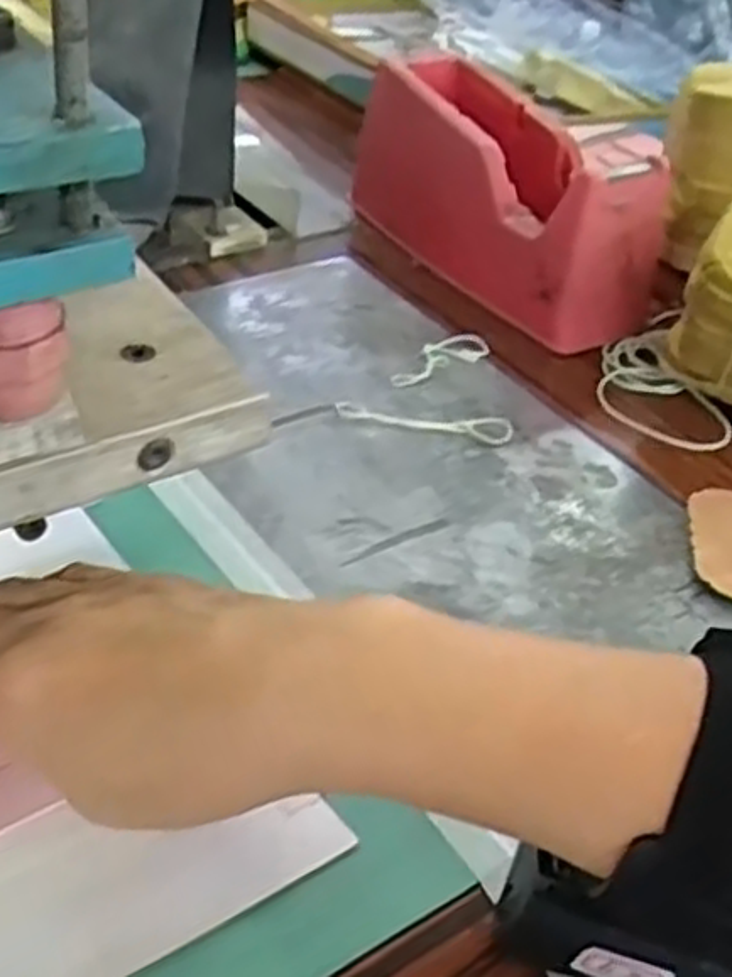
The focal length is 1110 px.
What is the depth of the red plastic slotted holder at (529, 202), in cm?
62.0
